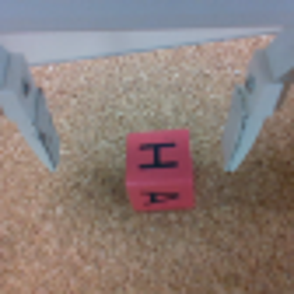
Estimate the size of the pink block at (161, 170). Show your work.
Actual size ~ 4.3 cm
Endpoints: (161, 131), (161, 208)
Size in pixels = 208 - 131 = 77 px
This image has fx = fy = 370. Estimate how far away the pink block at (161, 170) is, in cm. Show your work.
Distance from the camera = focal length * actual size / size in pixels = 370 * 4.3 / 77 = 20.7 cm
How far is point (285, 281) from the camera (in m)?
0.189
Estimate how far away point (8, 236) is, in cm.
21.9
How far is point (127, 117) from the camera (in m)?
0.261
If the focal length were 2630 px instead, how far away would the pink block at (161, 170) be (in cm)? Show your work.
Distance from the camera = focal length * actual size / size in pixels = 2630 * 4.3 / 77 = 146.9 cm
